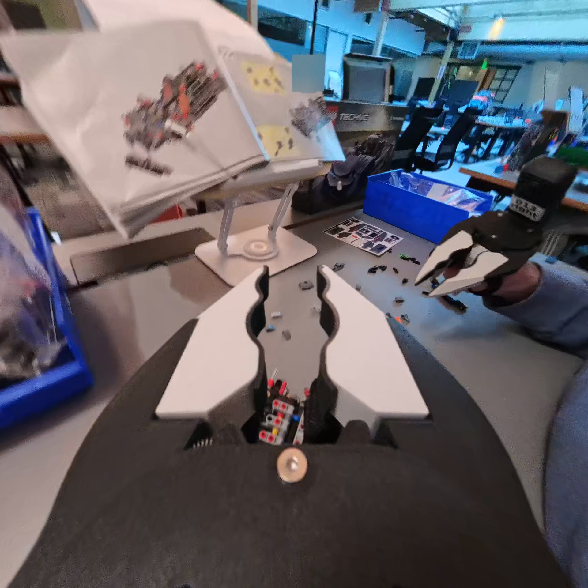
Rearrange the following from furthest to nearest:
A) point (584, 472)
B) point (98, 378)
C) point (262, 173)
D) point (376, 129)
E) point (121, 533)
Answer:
point (376, 129) → point (262, 173) → point (98, 378) → point (584, 472) → point (121, 533)

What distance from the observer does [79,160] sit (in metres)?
0.27

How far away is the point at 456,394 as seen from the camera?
0.07m

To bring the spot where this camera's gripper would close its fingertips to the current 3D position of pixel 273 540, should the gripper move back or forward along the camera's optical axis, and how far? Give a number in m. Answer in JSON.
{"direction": "back", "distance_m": 0.112}

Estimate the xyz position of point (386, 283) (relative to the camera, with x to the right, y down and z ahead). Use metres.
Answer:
(0.183, -0.020, 0.492)

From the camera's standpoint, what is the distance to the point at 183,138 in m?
0.31

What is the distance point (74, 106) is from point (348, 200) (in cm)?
67.9

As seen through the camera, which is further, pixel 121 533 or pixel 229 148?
pixel 229 148

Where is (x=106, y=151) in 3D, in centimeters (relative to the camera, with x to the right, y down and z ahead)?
(-21.2, -16.1, 27.9)

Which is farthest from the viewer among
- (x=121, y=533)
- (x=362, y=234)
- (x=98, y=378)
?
(x=362, y=234)

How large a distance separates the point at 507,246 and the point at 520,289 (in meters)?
0.09

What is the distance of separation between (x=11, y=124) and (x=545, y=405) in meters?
2.10

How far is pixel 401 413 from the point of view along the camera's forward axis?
62mm

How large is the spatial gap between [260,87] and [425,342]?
492 millimetres

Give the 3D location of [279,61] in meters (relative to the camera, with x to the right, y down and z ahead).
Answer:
(-0.027, -0.425, 0.452)

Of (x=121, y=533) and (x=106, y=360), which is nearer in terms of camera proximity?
(x=121, y=533)

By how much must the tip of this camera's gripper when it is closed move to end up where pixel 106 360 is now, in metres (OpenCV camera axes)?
(-0.235, 0.099, 0.157)

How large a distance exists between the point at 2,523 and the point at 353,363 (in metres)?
0.32

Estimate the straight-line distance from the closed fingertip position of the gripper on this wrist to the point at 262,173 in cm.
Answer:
27.6

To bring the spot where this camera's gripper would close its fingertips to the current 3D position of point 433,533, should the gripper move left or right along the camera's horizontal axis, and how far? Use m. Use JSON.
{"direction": "right", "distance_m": 0.023}

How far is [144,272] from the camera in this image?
0.45 m

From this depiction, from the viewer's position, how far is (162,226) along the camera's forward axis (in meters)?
0.57

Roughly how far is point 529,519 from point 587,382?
0.39 metres

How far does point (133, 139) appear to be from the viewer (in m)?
0.29

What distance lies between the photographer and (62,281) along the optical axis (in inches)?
14.16

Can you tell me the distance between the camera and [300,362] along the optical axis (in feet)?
1.10

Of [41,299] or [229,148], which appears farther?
[229,148]
